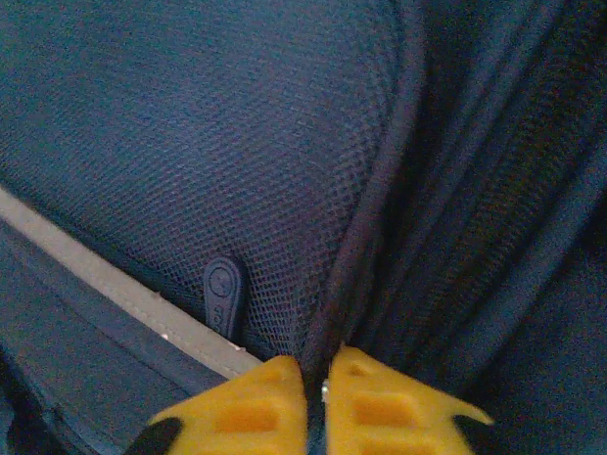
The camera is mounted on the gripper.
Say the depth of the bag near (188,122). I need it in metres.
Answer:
0.107 metres
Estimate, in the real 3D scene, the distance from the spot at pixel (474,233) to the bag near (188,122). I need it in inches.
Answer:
3.1 inches
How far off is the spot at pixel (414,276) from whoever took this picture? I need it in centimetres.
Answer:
9.5 centimetres
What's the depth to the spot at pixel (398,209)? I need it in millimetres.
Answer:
89 millimetres
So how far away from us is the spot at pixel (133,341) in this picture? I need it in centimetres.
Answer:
12.7 centimetres
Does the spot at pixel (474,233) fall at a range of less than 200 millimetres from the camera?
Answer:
Yes
